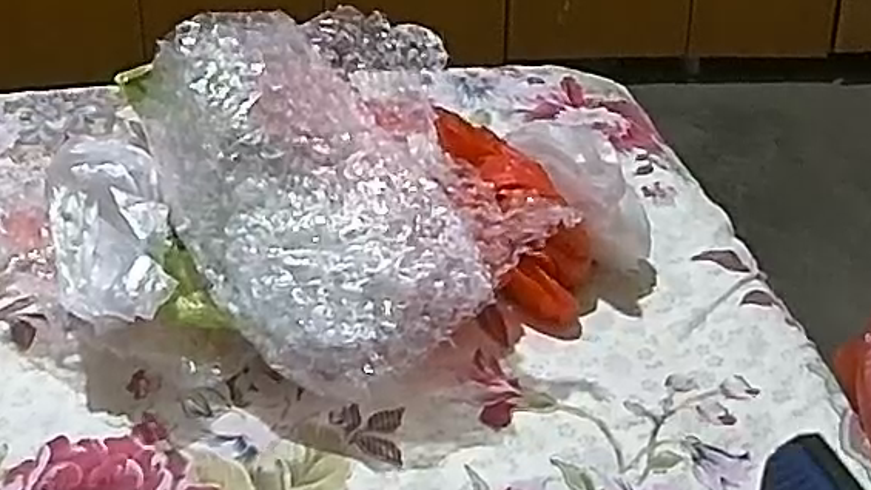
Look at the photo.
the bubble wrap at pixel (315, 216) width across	12 cm
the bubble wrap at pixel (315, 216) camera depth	40 cm
